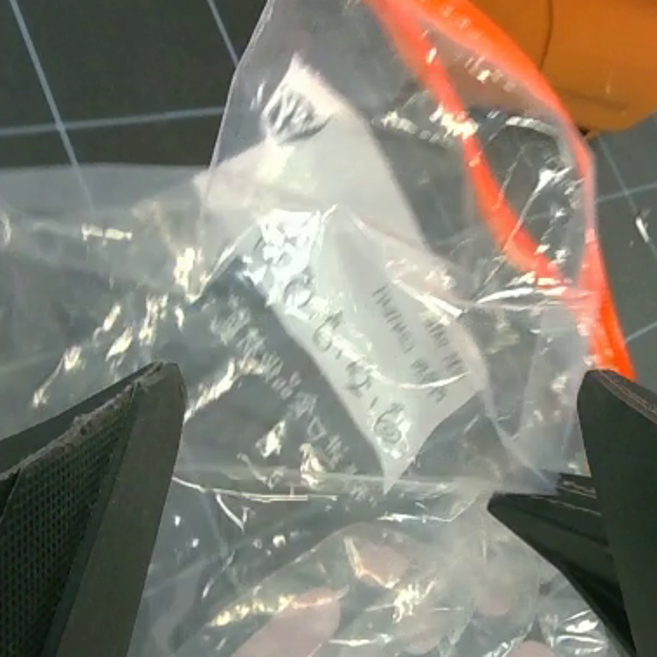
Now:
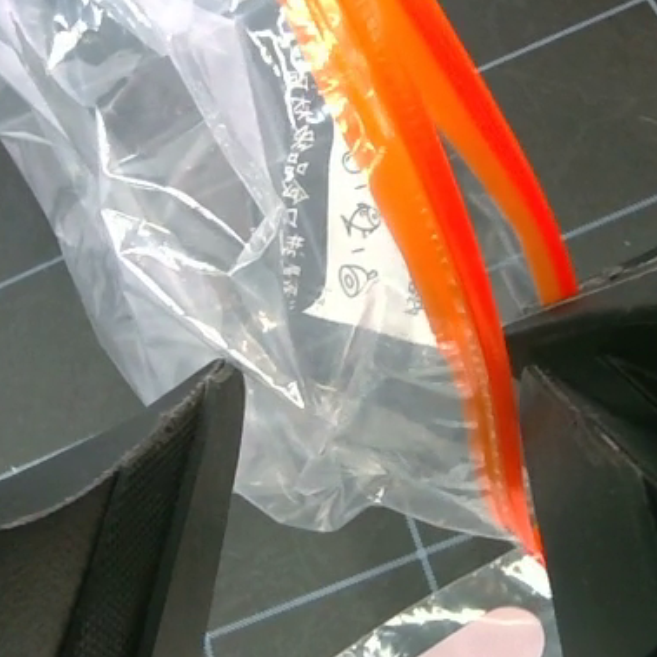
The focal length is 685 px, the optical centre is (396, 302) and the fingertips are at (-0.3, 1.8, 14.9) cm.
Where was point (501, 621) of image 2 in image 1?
[307, 604]
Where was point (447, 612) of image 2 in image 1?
[263, 605]
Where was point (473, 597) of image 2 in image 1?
[286, 587]
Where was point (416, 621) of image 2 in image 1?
[238, 617]
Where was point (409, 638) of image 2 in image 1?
[232, 633]
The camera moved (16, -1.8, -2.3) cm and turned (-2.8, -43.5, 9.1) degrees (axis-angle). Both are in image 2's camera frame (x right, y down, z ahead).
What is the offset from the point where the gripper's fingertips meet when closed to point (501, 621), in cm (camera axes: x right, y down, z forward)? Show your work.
Same point in image 1: (307, 604)
Lens distortion: small
Without the rotation = (307, 604) rotated by (2.8, 43.5, -9.1) degrees = (955, 599)
Shift in x = 955 - 501 = 454 px
Pixels from centre = 955 - 396 = 559 px
Depth = (focal length * move right - pixels from centre * move ahead) / shift = (685 * 16 - 559 * (-2.3)) / 454 = (10960 - (-1285.7)) / 454 = 12245.7 / 454 = 27.0 cm
Right of the camera = (x - centre x) * depth / focal length = (501 - 396) * 27.0 / 685 = 4.1 cm
Down from the camera = (y - centre y) * depth / focal length = (621 - 302) * 27.0 / 685 = 12.6 cm
Offset = (right, down, depth) - fingertips = (4.1, 12.6, 27.0) - (-0.3, 1.8, 14.9) = (4.4, 10.8, 12.1) cm
If I closed now, would that point be between the fingertips? no
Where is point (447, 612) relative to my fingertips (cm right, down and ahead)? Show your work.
Same point in image 1: (263, 605)
Lens distortion: small
Without the rotation = (263, 605) rotated by (2.8, 43.5, -9.1) degrees = (889, 591)
Shift in x = 889 - 447 = 442 px
Pixels from centre = 889 - 396 = 493 px
Depth = (focal length * move right - pixels from centre * move ahead) / shift = (685 * 16 - 493 * (-2.3)) / 442 = (10960 - (-1133.9)) / 442 = 12093.9 / 442 = 27.4 cm
Right of the camera = (x - centre x) * depth / focal length = (447 - 396) * 27.4 / 685 = 2.0 cm
Down from the camera = (y - centre y) * depth / focal length = (612 - 302) * 27.4 / 685 = 12.4 cm
Offset = (right, down, depth) - fingertips = (2.0, 12.4, 27.4) - (-0.3, 1.8, 14.9) = (2.3, 10.6, 12.5) cm
If I closed now, would that point be between the fingertips? no
